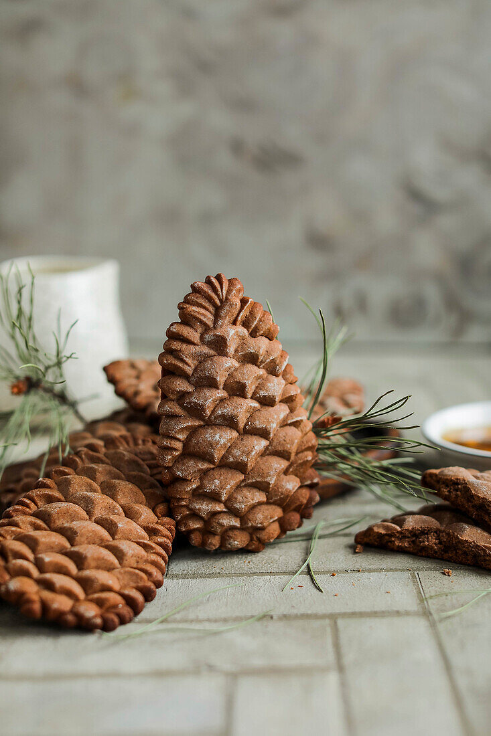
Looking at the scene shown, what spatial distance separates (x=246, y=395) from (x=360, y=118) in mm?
729

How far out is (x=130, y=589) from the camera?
310mm

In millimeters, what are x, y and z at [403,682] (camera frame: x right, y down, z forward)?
(65, 131, 275)

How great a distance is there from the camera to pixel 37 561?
304 millimetres

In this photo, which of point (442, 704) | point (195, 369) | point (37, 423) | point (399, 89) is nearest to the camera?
point (442, 704)

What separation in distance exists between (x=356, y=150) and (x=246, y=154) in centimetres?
16

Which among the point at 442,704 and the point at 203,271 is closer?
the point at 442,704

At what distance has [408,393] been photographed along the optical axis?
708 mm

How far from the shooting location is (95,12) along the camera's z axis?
0.95 m

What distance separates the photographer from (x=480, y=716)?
0.84 feet

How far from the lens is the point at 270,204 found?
0.98 meters

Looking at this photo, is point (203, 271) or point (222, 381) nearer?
point (222, 381)

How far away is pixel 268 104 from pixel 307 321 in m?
0.32

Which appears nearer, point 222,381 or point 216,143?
point 222,381

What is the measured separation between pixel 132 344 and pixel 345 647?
2.65 feet

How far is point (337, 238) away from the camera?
991 mm

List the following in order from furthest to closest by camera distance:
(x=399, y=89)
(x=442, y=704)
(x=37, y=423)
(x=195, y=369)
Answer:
(x=399, y=89), (x=37, y=423), (x=195, y=369), (x=442, y=704)

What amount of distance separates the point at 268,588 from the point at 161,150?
79 cm

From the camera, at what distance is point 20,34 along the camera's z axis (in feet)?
3.18

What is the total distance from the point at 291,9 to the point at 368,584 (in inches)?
33.5

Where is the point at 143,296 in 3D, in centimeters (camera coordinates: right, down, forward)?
(-16, -11, 105)

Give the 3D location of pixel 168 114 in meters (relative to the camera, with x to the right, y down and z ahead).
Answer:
(-0.11, -0.37, 0.97)

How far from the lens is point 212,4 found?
94 cm
